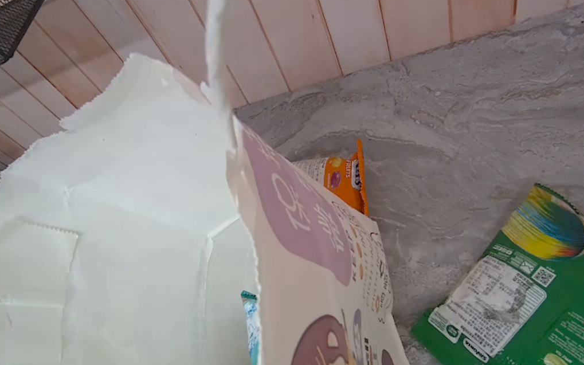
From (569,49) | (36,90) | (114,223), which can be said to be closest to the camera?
(114,223)

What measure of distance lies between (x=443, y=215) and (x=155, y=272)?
11.09 inches

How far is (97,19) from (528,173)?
544 mm

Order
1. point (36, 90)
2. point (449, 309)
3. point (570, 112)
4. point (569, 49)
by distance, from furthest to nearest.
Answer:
point (36, 90), point (569, 49), point (570, 112), point (449, 309)

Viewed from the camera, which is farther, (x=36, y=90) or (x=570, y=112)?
(x=36, y=90)

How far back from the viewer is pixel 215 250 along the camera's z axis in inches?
12.89

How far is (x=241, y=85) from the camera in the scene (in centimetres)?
59.9

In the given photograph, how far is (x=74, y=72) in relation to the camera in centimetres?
60.6

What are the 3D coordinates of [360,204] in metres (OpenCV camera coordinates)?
(0.071, 0.023, 0.411)

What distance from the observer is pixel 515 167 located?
392mm

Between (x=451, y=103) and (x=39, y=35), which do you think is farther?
(x=39, y=35)

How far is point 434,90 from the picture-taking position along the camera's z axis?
48.2cm

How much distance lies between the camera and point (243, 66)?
573 mm

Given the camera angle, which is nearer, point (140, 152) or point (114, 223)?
point (140, 152)

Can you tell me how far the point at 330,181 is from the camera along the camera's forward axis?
42.8 centimetres

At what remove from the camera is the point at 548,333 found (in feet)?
0.952

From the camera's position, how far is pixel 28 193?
0.216 m

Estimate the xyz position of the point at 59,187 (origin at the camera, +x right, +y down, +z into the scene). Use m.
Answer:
(-0.137, 0.003, 0.223)

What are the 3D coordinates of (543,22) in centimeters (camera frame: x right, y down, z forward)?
(27.9, -16.2, 46.9)

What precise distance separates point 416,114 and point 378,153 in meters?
0.063

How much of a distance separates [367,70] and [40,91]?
52.0 cm

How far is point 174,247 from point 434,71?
374mm

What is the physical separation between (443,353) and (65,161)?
1.035ft
